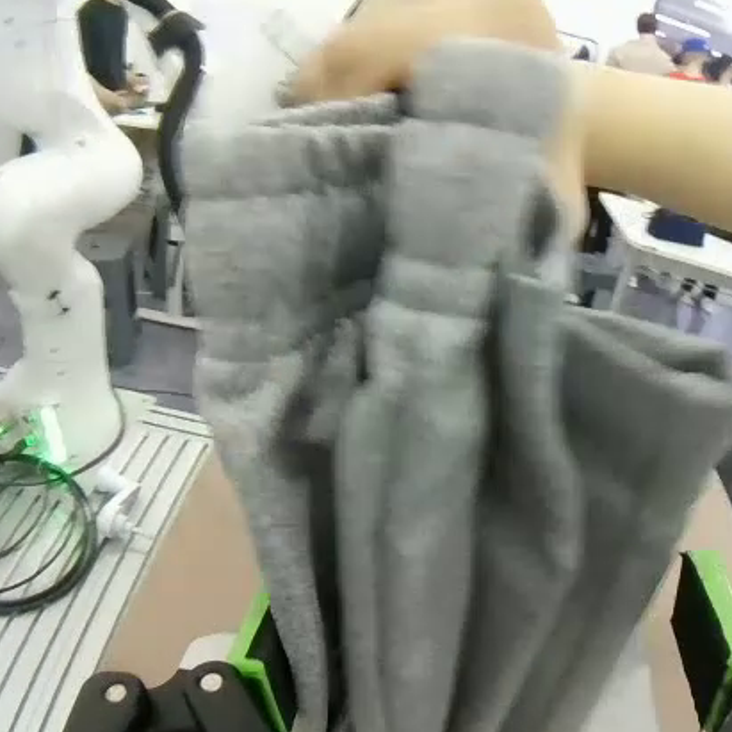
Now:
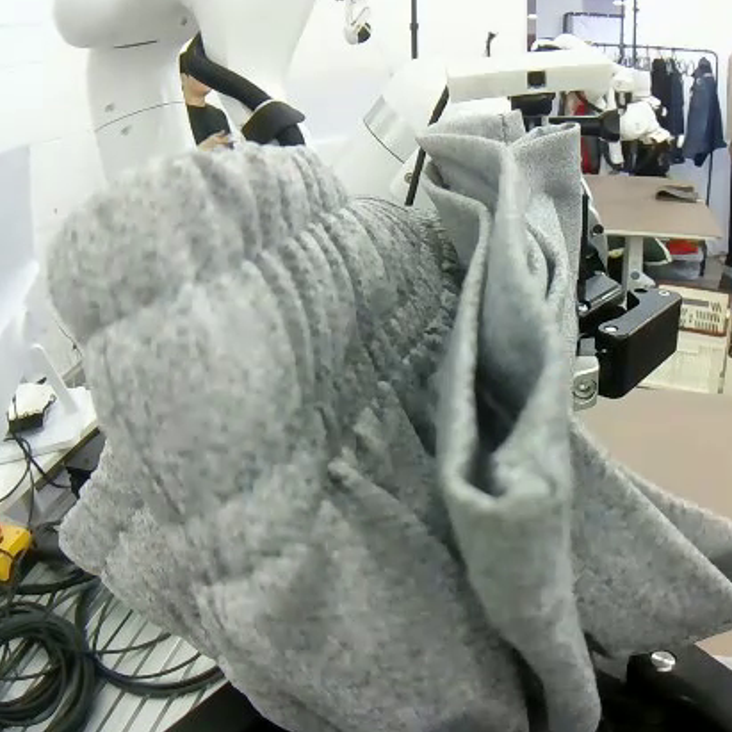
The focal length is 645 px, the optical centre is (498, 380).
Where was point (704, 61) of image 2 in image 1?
[584, 48]
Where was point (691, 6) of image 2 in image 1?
out of view
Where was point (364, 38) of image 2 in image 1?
out of view
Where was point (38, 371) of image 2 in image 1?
out of view
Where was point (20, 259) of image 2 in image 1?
out of view
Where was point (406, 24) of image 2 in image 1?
out of view
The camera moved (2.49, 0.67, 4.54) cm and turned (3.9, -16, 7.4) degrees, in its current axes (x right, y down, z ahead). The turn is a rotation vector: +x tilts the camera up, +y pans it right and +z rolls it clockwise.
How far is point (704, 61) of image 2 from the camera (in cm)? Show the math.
Same point in image 1: (584, 48)
Lens distortion: too large to triangulate
Depth: about 362.1 cm
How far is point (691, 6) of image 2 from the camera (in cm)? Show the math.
Same point in image 1: out of view, so can't triangulate
Depth: about 373.4 cm
